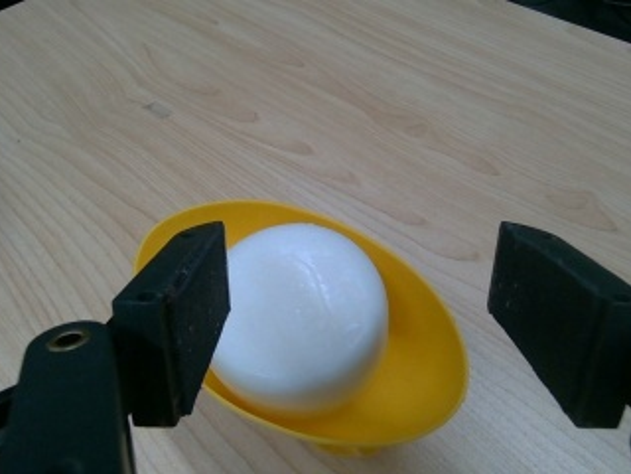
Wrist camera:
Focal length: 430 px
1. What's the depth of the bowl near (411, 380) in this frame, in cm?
15 cm
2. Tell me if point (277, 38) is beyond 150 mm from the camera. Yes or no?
Yes
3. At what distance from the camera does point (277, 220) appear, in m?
0.17 m
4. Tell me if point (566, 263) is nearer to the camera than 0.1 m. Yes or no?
Yes
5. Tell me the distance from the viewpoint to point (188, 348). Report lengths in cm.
8 cm
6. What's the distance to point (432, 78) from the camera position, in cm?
30 cm
